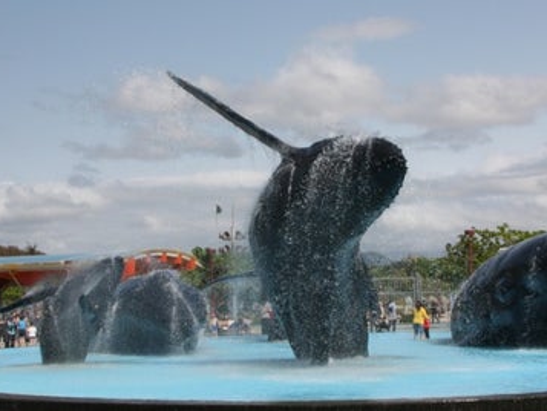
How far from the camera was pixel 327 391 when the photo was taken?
14037mm

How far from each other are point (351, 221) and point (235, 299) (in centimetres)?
1646

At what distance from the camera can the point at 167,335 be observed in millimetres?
24661

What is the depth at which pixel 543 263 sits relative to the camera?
21648 mm

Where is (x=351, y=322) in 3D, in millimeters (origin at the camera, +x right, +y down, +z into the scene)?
(1343, 2014, 18097)

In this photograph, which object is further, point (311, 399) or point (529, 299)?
point (529, 299)

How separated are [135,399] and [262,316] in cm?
2153

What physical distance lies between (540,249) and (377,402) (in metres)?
11.3

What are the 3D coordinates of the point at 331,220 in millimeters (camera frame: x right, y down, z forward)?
(932, 233, 16865)

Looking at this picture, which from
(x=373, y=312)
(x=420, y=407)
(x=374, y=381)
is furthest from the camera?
(x=373, y=312)

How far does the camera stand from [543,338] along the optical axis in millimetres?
22405

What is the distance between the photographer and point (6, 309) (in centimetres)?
2240

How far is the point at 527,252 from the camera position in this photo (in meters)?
22.4

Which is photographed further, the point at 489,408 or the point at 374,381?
the point at 374,381

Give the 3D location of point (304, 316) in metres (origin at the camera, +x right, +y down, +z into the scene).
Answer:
(0.51, 1.83, 17.40)

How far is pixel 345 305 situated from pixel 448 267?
62819mm

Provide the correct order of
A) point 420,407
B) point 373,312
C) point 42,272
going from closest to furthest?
point 420,407, point 373,312, point 42,272

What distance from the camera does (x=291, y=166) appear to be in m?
17.4

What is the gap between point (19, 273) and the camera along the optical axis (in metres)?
53.9

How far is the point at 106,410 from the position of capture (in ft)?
40.1

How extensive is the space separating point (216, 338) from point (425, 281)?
71.1 feet

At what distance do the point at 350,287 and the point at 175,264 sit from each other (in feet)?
119

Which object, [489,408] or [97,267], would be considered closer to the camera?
[489,408]
